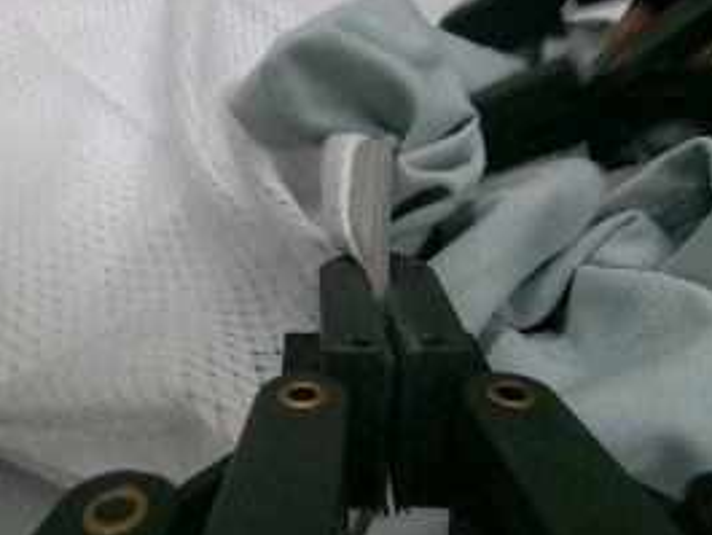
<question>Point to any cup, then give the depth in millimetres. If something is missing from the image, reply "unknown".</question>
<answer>unknown</answer>
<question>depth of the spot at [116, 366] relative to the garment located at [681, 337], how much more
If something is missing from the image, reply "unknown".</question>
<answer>approximately 35mm</answer>
